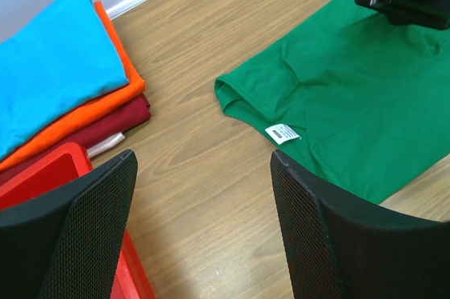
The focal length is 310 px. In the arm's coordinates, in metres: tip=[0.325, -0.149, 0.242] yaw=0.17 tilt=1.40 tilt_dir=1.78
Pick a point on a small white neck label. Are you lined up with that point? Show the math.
Small white neck label: pixel (279, 132)
Going straight down, the gripper lands at: (259, 235)
Gap right in the image ~ 0.034 m
Gap up in the image ~ 0.111 m
Image right, in the arm's axes = (cos(yaw), sin(yaw)) = (cos(0.17), sin(0.17)) = (0.986, 0.169)
Image up, in the arm's axes = (-sin(yaw), cos(yaw)) = (-0.169, 0.986)
Move = gap right * image right + gap up * image up = 0.034 * (0.986, 0.169) + 0.111 * (-0.169, 0.986) = (0.015, 0.115) m
Target = tip + move = (0.325, -0.149) + (0.015, 0.115) = (0.340, -0.034) m
Distance to move = sqrt(0.015**2 + 0.115**2) = 0.116 m
Lined up (within 0.02 m)? 0.116 >= 0.02, so no
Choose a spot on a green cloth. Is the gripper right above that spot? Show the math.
Green cloth: pixel (371, 92)
Going straight down, the gripper lands at: (259, 235)
Gap right in the image ~ 0.148 m
Gap up in the image ~ 0.154 m
Image right, in the arm's axes = (cos(yaw), sin(yaw)) = (cos(0.17), sin(0.17)) = (0.986, 0.169)
Image up, in the arm's axes = (-sin(yaw), cos(yaw)) = (-0.169, 0.986)
Move = gap right * image right + gap up * image up = 0.148 * (0.986, 0.169) + 0.154 * (-0.169, 0.986) = (0.120, 0.177) m
Target = tip + move = (0.325, -0.149) + (0.120, 0.177) = (0.445, 0.028) m
Distance to move = sqrt(0.120**2 + 0.177**2) = 0.214 m
Lined up (within 0.02 m)? 0.214 >= 0.02, so no
